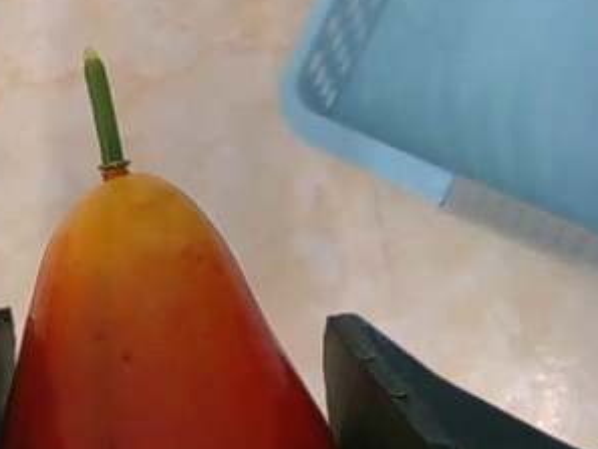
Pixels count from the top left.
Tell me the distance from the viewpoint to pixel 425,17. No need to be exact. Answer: ~35 cm.
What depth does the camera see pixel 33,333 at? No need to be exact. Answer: ~11 cm.
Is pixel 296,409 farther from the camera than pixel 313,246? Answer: No.
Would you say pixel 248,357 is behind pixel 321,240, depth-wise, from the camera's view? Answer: No.
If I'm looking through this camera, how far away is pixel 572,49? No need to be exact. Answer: ~34 cm.
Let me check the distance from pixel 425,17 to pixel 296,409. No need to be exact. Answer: ~27 cm.
